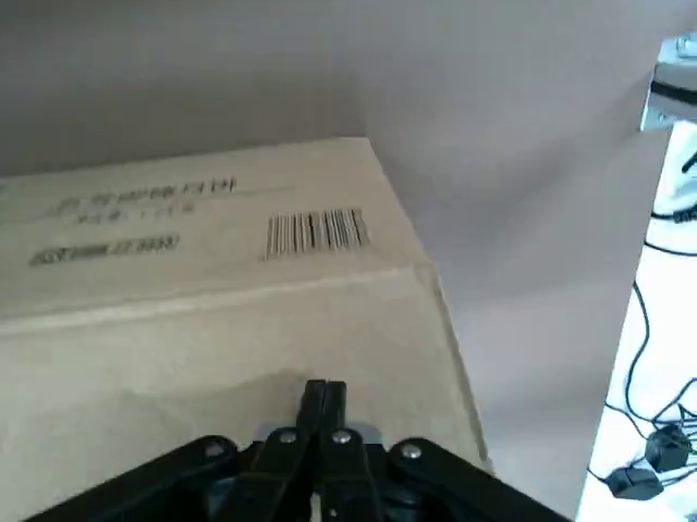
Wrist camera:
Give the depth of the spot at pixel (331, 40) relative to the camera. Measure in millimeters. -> 313 mm.
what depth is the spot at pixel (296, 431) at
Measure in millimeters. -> 114 mm.
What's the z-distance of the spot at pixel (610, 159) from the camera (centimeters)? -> 40.4 cm.
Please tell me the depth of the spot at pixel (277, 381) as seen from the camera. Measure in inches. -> 6.5 in.
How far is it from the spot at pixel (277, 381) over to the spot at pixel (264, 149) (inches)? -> 9.4 in.
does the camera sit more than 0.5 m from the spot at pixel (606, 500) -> Yes.
